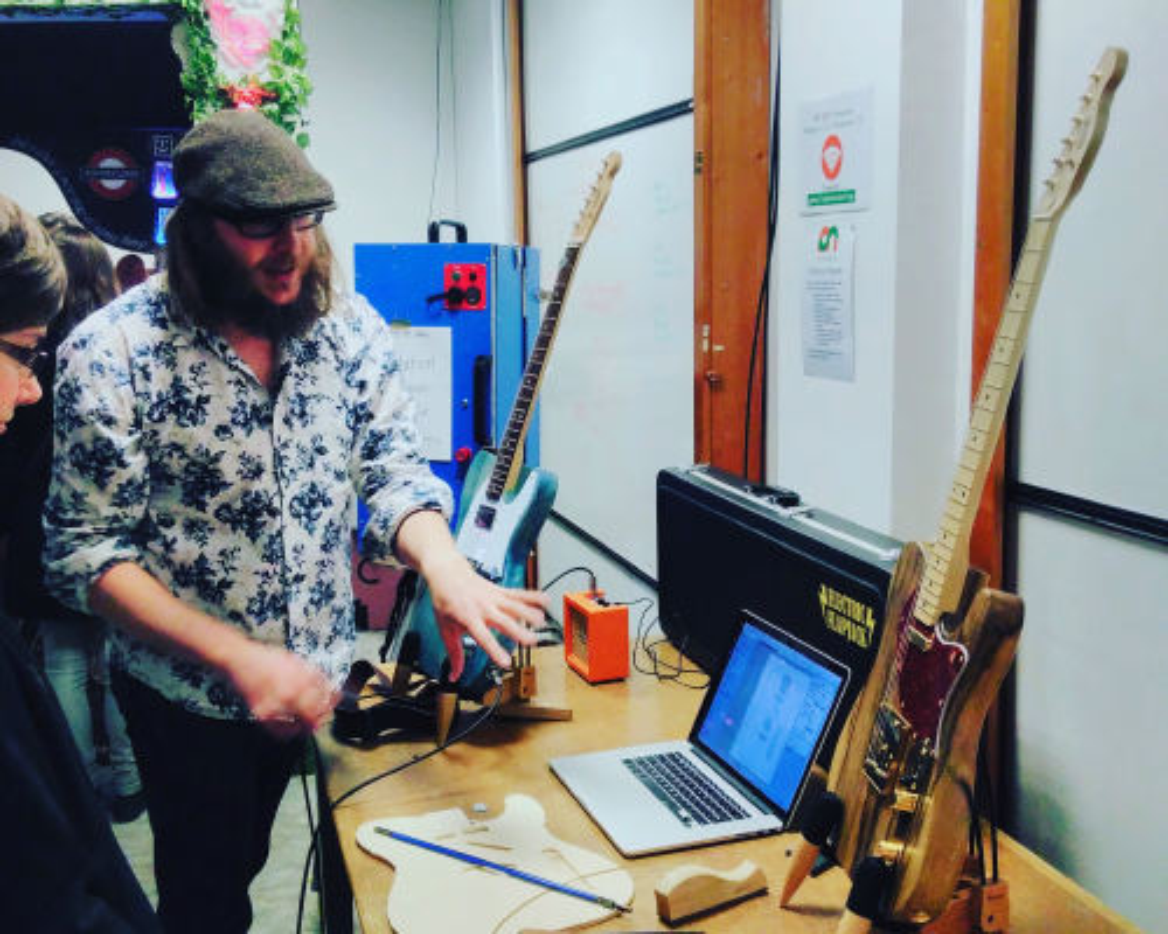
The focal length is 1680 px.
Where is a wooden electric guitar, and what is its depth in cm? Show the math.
Location: (949, 617)
Edges: (886, 911), (1110, 50)
Size in the image = sqrt((1110 - 886)^2 + (911 - 50)^2) = 890 px
Real size ≈ 98.3 cm
Distance = focal length * real size / size in the image = 1680 * 98.3 / 890 = 185.6 cm
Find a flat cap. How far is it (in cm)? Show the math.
Location: (248, 169)
Edges: (176, 148), (332, 194)
Size in the image = sqrt((332 - 176)^2 + (194 - 148)^2) = 163 px
Real size ≈ 21.7 cm
Distance = focal length * real size / size in the image = 1680 * 21.7 / 163 = 223.7 cm
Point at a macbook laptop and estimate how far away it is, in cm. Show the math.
Location: (720, 753)
Edges: (606, 834), (839, 664)
Size in the image = sqrt((839 - 606)^2 + (834 - 664)^2) = 288 px
Real size ≈ 38.3 cm
Distance = focal length * real size / size in the image = 1680 * 38.3 / 288 = 223.4 cm
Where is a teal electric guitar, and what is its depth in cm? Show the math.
Location: (505, 479)
Edges: (459, 689), (613, 152)
Size in the image = sqrt((613 - 459)^2 + (689 - 152)^2) = 559 px
Real size ≈ 86.7 cm
Distance = focal length * real size / size in the image = 1680 * 86.7 / 559 = 260.6 cm
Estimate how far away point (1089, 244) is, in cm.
237.6
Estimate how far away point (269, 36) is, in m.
3.520
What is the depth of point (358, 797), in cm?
227.6
